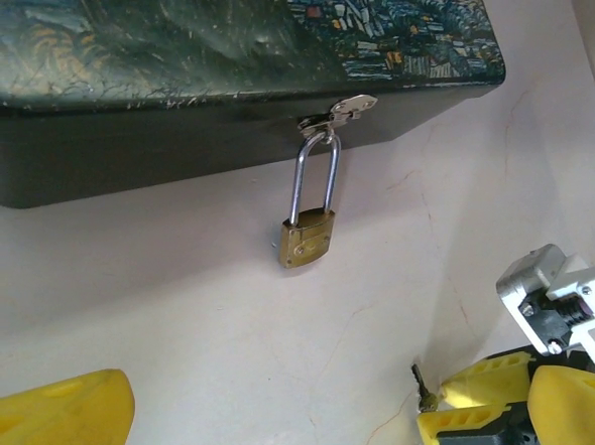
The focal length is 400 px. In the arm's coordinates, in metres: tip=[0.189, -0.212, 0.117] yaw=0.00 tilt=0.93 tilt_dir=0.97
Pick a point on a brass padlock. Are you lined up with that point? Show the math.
Brass padlock: at (308, 239)
Where the gripper would land if lowered vertically: (188, 372)
Offset right in the image ≈ 0.047 m
Offset up in the image ≈ 0.063 m
Image right, in the arm's axes = (cos(yaw), sin(yaw)) = (cos(0.00), sin(0.00)) = (1.000, 0.000)
Image up, in the arm's axes = (-sin(yaw), cos(yaw)) = (0.000, 1.000)
Move = offset right · image right + offset up · image up = 0.047 · (1.000, 0.000) + 0.063 · (0.000, 1.000) = (0.047, 0.063) m
Target = tip + move = (0.189, -0.212) + (0.047, 0.063) = (0.236, -0.149) m
Distance to move = √(0.047² + 0.063²) = 0.079 m
Lined up (within 0.02 m)? 0.079 ≥ 0.02, so no
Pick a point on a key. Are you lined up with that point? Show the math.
Key: at (423, 387)
Where the gripper would land if lowered vertically: (188, 372)
Offset right in the image ≈ 0.147 m
Offset up in the image ≈ -0.014 m
Image right, in the arm's axes = (cos(yaw), sin(yaw)) = (cos(0.00), sin(0.00)) = (1.000, 0.000)
Image up, in the arm's axes = (-sin(yaw), cos(yaw)) = (0.000, 1.000)
Move = offset right · image right + offset up · image up = 0.147 · (1.000, 0.000) + (-0.014) · (0.000, 1.000) = (0.147, -0.014) m
Target = tip + move = (0.189, -0.212) + (0.147, -0.014) = (0.336, -0.226) m
Distance to move = √(0.147² + (-0.014)²) = 0.148 m
Lined up (within 0.02 m)? 0.148 ≥ 0.02, so no
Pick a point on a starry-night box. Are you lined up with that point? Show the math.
Starry-night box: at (243, 91)
Where the gripper would land if lowered vertically: (188, 372)
Offset right in the image ≈ -0.019 m (as if seen from straight overhead; perspective puts the point's pixel right of the landing spot)
Offset up in the image ≈ 0.084 m
Image right, in the arm's axes = (cos(yaw), sin(yaw)) = (cos(0.00), sin(0.00)) = (1.000, 0.000)
Image up, in the arm's axes = (-sin(yaw), cos(yaw)) = (0.000, 1.000)
Move = offset right · image right + offset up · image up = -0.019 · (1.000, 0.000) + 0.084 · (0.000, 1.000) = (-0.019, 0.084) m
Target = tip + move = (0.189, -0.212) + (-0.019, 0.084) = (0.170, -0.128) m
Distance to move = √((-0.019)² + 0.084²) = 0.086 m
Lined up (within 0.02 m)? 0.086 ≥ 0.02, so no
